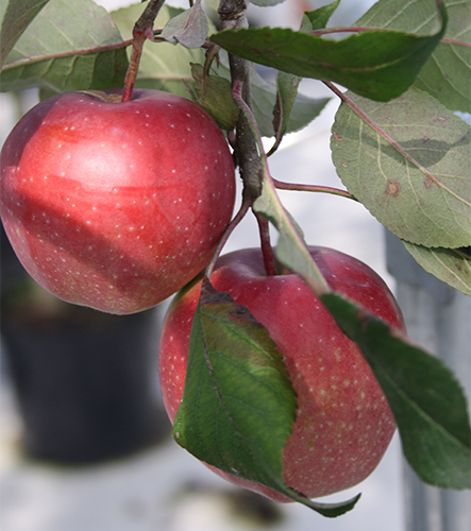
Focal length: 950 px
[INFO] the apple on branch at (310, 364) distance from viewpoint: 11.8 inches
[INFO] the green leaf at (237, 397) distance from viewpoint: 10.6 inches
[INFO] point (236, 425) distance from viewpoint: 10.5 inches
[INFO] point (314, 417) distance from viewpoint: 11.8 inches
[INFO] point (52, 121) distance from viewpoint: 11.6 inches
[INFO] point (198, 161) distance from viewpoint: 11.6 inches
